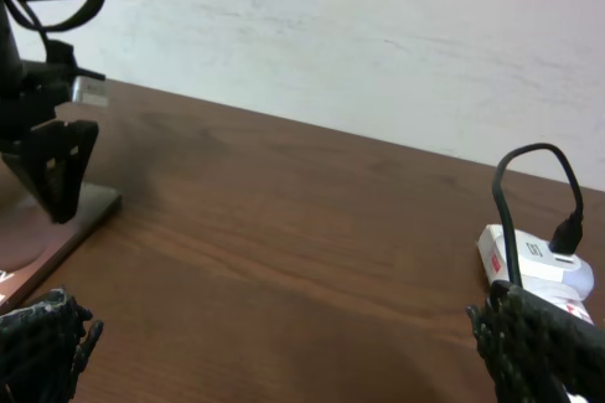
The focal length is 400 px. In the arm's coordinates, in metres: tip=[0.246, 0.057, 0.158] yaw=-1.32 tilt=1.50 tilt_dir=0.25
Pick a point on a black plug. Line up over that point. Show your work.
Black plug: pixel (568, 233)
Where the gripper would land: below the image
Error right in the image: about 0.239 m
Error up in the image: about 0.187 m
Image right, in the arm's axes = (cos(yaw), sin(yaw)) = (cos(-1.32), sin(-1.32)) = (0.248, -0.969)
Image up, in the arm's axes = (-sin(yaw), cos(yaw)) = (0.969, 0.248)
Move = error right * image right + error up * image up = 0.239 * (0.248, -0.969) + 0.187 * (0.969, 0.248) = (0.240, -0.185) m
Goal = tip + move = (0.246, 0.057) + (0.240, -0.185) = (0.486, -0.128) m
Length of the move = sqrt(0.240^2 + (-0.185)^2) = 0.303 m
Already lined up (within 0.02 m)? 0.303 >= 0.02, so no
